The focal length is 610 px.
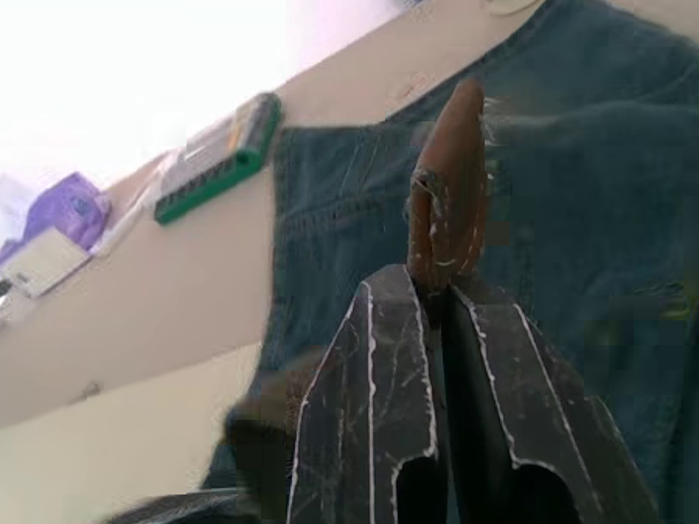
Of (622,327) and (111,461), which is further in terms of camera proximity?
(111,461)

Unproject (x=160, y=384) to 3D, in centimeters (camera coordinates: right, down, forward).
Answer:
(-12.4, 8.0, 41.2)

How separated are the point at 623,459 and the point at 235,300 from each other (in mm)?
381

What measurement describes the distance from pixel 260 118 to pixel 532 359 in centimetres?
56.2

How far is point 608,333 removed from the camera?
0.214 metres

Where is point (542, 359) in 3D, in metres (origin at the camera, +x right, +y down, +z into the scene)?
(0.022, 0.011, 0.070)

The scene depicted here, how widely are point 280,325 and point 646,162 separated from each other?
0.674ft

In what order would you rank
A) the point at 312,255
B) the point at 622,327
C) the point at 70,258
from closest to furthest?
the point at 622,327 < the point at 312,255 < the point at 70,258

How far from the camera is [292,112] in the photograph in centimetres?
61.1

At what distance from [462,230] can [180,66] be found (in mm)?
903

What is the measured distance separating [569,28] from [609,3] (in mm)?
36

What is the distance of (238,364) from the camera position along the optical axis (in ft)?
1.215

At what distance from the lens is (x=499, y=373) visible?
6.7 centimetres

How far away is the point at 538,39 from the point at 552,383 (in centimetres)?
36.9

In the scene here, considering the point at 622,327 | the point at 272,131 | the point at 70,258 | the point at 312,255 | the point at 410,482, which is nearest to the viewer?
the point at 410,482

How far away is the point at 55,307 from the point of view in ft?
2.206

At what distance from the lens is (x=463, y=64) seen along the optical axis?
44.5 cm

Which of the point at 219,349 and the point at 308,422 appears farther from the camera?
the point at 219,349

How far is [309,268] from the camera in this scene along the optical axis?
1.123 ft

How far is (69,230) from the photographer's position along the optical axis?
0.697 metres

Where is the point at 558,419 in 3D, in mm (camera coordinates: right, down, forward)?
(22, 16, 63)

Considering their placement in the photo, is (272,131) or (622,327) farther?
(272,131)

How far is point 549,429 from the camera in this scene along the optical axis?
0.202 ft
